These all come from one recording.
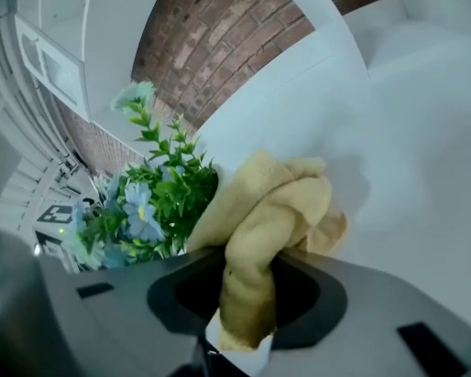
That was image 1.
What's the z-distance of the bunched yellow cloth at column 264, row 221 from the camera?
96 mm.
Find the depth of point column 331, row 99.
171 mm.
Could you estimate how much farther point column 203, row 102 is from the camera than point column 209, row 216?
484 mm.
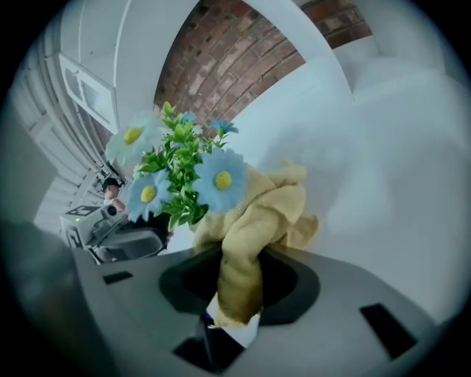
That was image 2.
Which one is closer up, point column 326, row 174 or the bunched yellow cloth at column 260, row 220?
The bunched yellow cloth at column 260, row 220.
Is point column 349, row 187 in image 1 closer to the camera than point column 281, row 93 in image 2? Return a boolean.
True
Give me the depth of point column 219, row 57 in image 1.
386 mm.
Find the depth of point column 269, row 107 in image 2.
368 mm.
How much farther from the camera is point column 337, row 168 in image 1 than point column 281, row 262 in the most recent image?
63 mm.
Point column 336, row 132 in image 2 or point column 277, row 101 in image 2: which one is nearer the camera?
Point column 336, row 132 in image 2.
